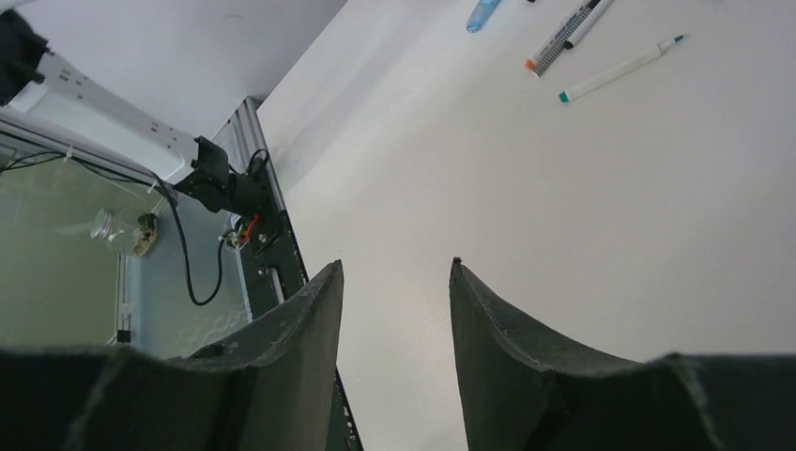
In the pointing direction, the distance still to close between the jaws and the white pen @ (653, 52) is 276 millimetres.
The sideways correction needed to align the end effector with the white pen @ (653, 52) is 235 millimetres to the right.
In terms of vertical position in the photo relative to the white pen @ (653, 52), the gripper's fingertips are further down.
